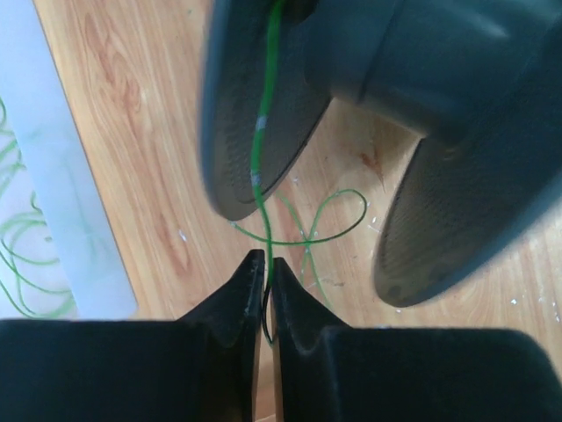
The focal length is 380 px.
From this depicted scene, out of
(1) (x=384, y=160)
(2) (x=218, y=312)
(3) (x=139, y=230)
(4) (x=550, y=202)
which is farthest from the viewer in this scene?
(3) (x=139, y=230)

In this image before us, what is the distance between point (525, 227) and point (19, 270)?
15.23 inches

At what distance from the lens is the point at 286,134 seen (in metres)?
0.140

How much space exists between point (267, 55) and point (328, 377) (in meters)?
0.075

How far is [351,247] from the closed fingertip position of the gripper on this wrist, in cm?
12.4

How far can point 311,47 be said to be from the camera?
0.384 feet

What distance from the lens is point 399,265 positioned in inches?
4.77

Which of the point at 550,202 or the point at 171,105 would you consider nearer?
the point at 550,202

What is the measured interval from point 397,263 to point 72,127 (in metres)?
0.277

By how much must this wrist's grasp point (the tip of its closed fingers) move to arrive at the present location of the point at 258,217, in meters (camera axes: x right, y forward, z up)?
(-0.010, 0.124, 0.015)

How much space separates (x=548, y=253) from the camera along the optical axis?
9.17 inches

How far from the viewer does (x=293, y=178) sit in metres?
0.263

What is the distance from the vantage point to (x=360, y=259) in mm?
260

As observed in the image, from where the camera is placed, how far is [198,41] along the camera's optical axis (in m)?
0.264

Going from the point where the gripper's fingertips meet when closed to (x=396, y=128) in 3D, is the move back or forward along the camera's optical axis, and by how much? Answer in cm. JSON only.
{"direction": "forward", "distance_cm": 9.3}

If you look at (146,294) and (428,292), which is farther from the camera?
(146,294)

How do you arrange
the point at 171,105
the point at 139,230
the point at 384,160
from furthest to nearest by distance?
the point at 139,230 → the point at 171,105 → the point at 384,160

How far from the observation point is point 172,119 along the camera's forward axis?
277 mm

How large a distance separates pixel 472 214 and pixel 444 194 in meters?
0.027

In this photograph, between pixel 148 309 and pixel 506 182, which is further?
pixel 148 309

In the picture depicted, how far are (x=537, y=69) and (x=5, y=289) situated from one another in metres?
0.416

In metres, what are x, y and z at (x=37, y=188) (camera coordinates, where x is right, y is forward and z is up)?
(-0.163, 0.246, 0.015)

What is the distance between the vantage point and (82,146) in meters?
0.299

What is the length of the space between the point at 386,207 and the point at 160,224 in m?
0.169

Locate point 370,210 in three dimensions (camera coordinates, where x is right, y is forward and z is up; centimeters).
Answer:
(5.9, 25.4, 0.0)

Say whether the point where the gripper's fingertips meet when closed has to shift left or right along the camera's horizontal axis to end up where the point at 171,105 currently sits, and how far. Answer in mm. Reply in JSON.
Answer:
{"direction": "left", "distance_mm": 74}

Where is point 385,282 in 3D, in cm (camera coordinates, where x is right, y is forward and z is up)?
(3.5, 12.6, -2.4)
